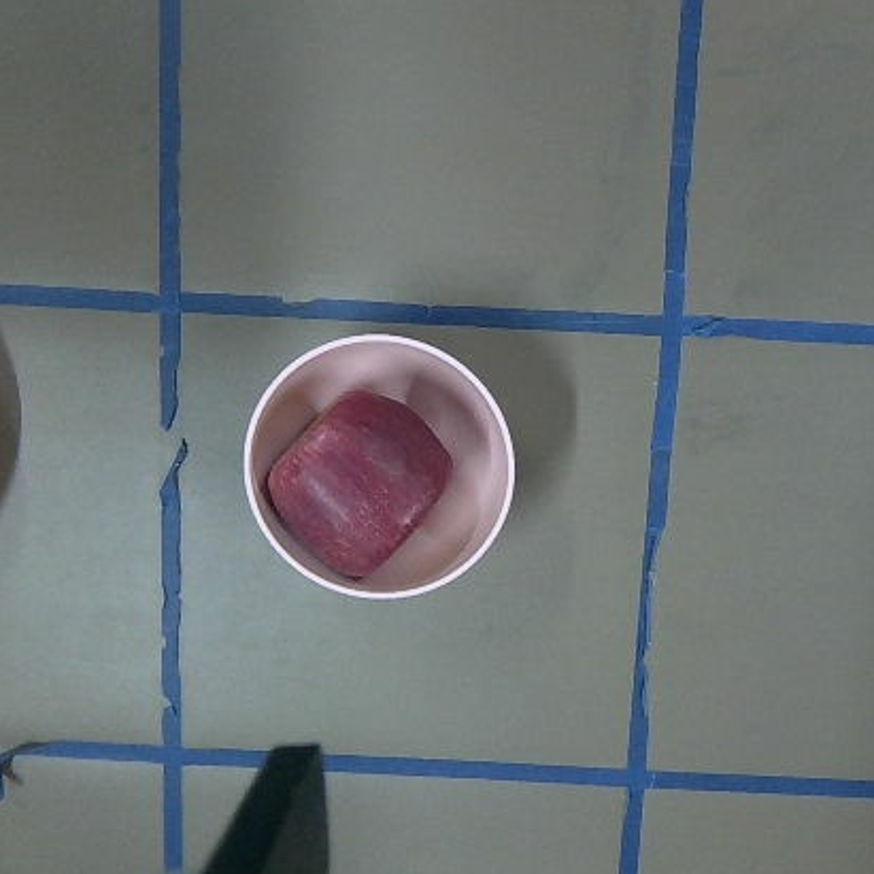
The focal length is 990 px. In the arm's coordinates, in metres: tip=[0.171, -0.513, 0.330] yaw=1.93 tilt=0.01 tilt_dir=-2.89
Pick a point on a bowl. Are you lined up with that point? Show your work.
Bowl: at (407, 371)
Spot straight below the gripper: (576, 458)
Gap right in the image ≈ -0.081 m
Gap up in the image ≈ 0.046 m
Image right, in the arm's axes = (cos(yaw), sin(yaw)) = (cos(1.93), sin(1.93)) = (-0.352, 0.936)
Image up, in the arm's axes = (-sin(yaw), cos(yaw)) = (-0.936, -0.352)
Move = gap right × image right + gap up × image up = -0.081 × (-0.352, 0.936) + 0.046 × (-0.936, -0.352) = (-0.015, -0.092) m
New position = tip + move = (0.171, -0.513) + (-0.015, -0.092) = (0.156, -0.605) m
Length of the move = √((-0.015)² + (-0.092)²) = 0.093 m
Lined up (within 0.02 m)? 0.093 ≥ 0.02, so no
